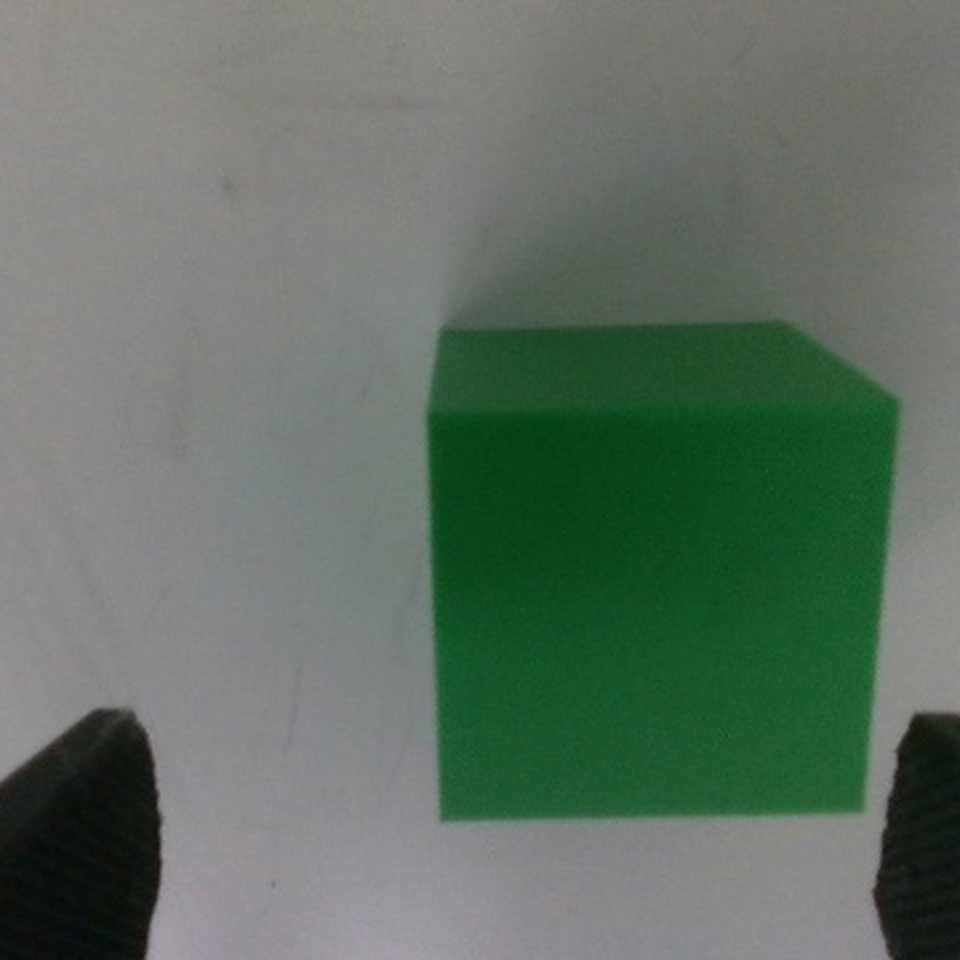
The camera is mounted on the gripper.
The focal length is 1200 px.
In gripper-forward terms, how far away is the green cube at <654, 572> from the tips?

0.019 m or so.

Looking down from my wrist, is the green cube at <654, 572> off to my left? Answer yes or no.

no

